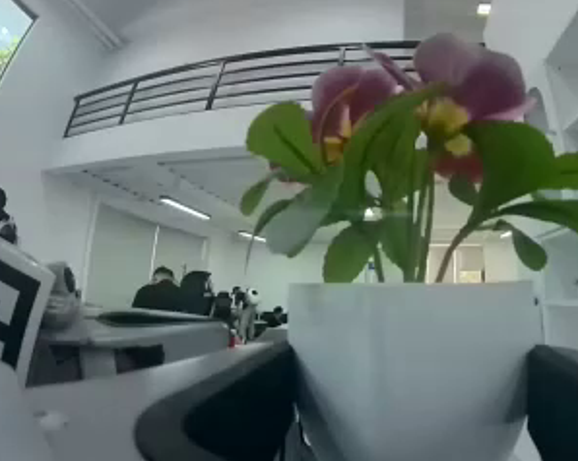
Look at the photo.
[INFO] white tapered pot position in the image: 410,376
[INFO] distance from camera to point 134,229: 560.4 cm
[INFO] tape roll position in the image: No tape roll visible
[INFO] Euclidean point 315,401–point 388,33: 344.2 cm
